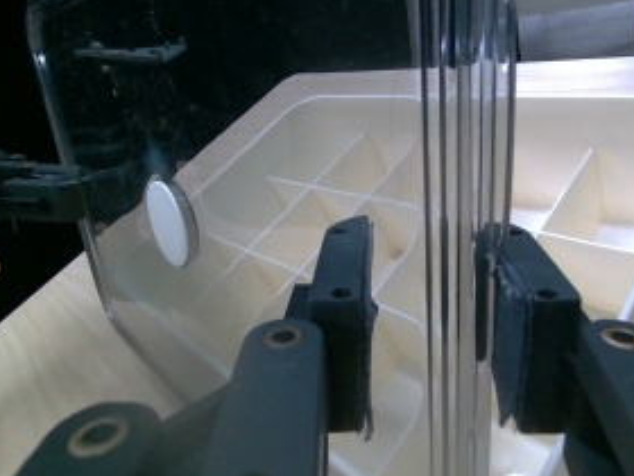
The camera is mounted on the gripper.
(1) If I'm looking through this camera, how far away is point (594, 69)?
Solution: 365mm.
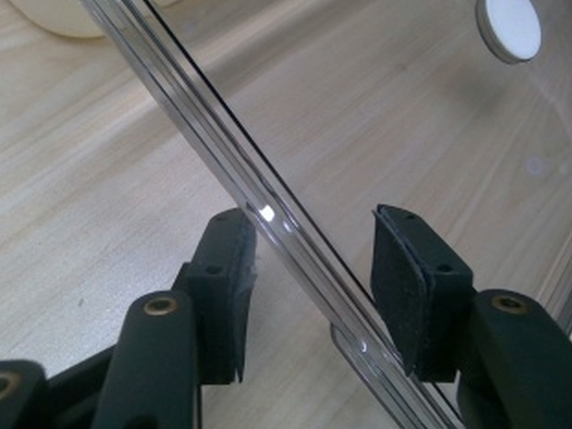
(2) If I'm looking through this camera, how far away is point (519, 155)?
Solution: 197mm.
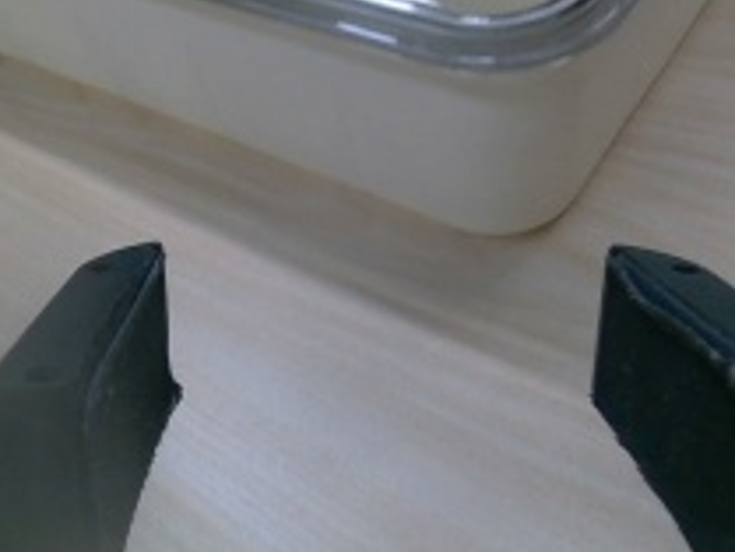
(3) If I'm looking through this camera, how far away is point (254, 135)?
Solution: 245mm.
